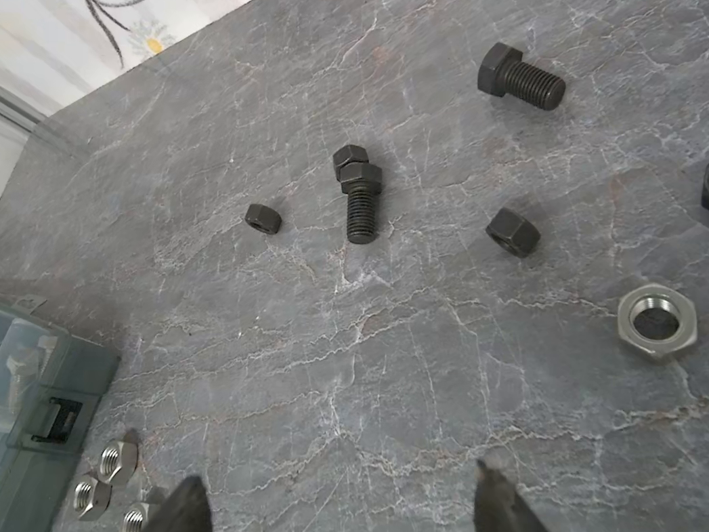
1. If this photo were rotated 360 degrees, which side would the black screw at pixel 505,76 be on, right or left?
right
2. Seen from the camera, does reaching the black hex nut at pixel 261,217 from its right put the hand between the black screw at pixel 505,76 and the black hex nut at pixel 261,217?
yes
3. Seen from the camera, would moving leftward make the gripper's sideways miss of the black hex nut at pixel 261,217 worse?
no
